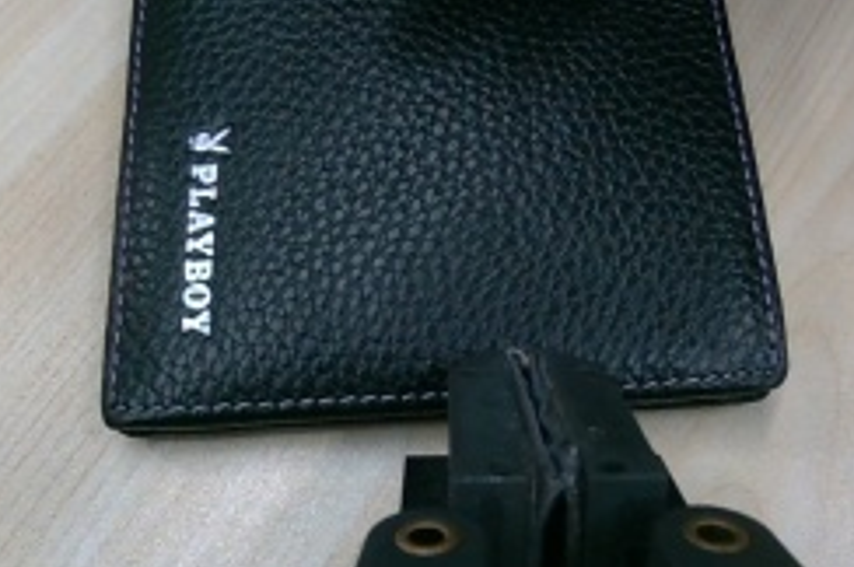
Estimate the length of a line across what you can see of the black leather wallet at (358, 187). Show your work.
Real size ≈ 9.6 cm
Edge pixels: (120, 187), (757, 187)
Size in pixels = 757 - 120 = 637 px
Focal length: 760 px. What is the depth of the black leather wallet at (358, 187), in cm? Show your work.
Depth = focal length × real size / size in pixels = 760 × 9.6 / 637 = 11.5 cm
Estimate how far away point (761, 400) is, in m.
0.116
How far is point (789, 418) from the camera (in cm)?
11.5
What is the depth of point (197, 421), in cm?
10.5
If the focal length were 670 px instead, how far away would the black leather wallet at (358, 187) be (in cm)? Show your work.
Depth = focal length × real size / size in pixels = 670 × 9.6 / 637 = 10.1 cm
